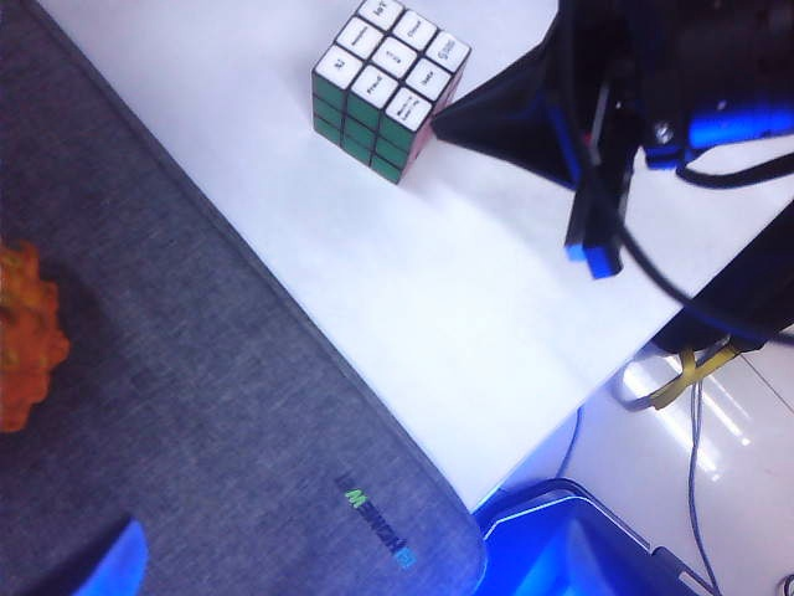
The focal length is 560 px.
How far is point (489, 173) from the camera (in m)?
0.328
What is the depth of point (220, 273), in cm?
27.2
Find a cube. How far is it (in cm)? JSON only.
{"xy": [390, 71], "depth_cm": 26.8}
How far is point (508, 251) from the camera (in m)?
0.319
